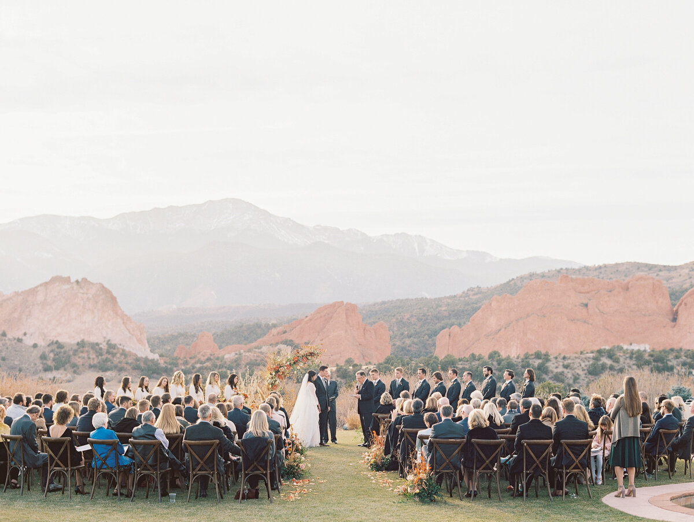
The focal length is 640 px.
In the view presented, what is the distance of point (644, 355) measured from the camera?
123 feet

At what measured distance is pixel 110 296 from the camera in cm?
5138

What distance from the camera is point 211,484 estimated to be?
10164mm

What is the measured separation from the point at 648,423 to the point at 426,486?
491 centimetres

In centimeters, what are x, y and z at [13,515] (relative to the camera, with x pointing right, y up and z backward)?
(-418, -319, -795)

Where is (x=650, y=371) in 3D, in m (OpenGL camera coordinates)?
(16.33, -5.98, -34.19)

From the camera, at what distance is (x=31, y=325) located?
4703 cm

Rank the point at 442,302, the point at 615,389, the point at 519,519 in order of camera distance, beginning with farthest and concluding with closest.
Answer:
1. the point at 442,302
2. the point at 615,389
3. the point at 519,519

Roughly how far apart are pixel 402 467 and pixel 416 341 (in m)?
49.6

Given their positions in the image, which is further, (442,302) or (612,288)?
(442,302)

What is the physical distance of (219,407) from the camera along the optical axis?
36.3ft

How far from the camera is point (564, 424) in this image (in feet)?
30.5

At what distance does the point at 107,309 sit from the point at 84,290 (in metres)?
3.00

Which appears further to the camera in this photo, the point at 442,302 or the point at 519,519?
the point at 442,302

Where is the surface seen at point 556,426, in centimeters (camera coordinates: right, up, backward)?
(307, -244, -933)

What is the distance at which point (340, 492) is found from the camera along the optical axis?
10.0 m

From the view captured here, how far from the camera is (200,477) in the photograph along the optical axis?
945 cm

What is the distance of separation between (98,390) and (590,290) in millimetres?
47109

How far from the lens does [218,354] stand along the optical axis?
170ft

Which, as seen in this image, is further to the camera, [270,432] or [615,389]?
[615,389]

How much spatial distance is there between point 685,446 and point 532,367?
2599 centimetres

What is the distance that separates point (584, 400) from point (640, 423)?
7329 millimetres

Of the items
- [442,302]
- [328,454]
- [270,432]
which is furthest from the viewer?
[442,302]
